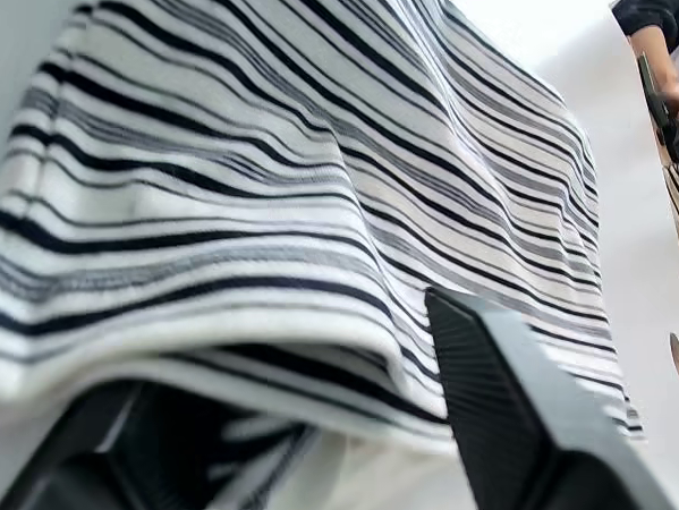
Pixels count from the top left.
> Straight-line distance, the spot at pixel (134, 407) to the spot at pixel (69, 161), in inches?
~2.6 inches
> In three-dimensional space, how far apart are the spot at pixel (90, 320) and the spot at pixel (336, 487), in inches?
~3.1 inches
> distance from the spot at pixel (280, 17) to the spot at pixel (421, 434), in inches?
~5.3 inches
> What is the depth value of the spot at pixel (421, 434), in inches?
~3.8 inches
